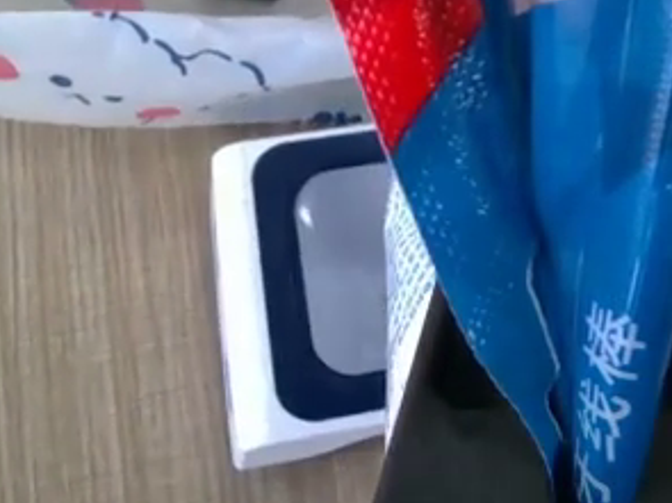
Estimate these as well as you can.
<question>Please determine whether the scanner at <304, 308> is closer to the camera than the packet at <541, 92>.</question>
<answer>No.</answer>
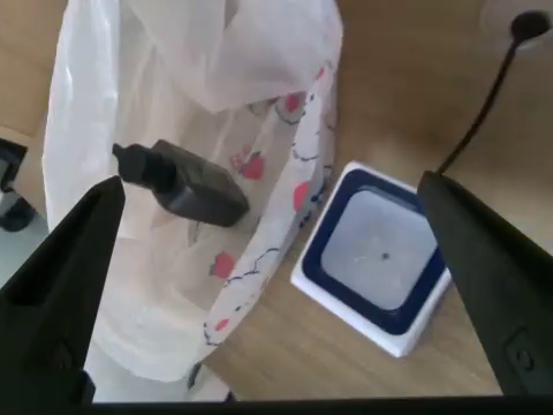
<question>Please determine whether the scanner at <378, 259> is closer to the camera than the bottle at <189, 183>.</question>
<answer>Yes.</answer>
